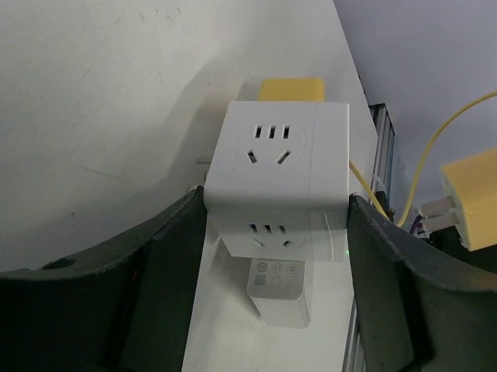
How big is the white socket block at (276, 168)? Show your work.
Physical size ~ 7.5 cm
Opposite edges: (274, 258), (279, 102)
Apparent size = sqrt((279 - 274)**2 + (258 - 102)**2) = 156 px
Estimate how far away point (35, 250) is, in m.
0.12
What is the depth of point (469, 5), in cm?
48.9
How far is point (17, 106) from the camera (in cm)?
11.6
